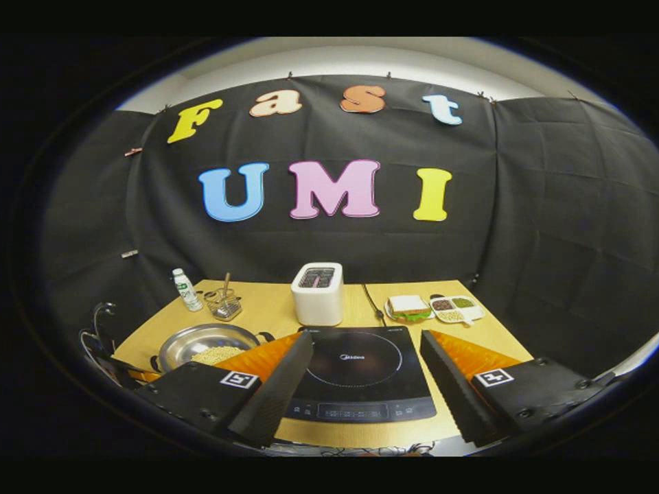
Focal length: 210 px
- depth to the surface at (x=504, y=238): 729 mm
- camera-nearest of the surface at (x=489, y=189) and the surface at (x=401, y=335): the surface at (x=401, y=335)
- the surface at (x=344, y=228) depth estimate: 891 mm
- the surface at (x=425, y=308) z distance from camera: 519 mm
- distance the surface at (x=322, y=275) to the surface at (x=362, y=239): 345 mm
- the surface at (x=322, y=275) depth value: 623 mm
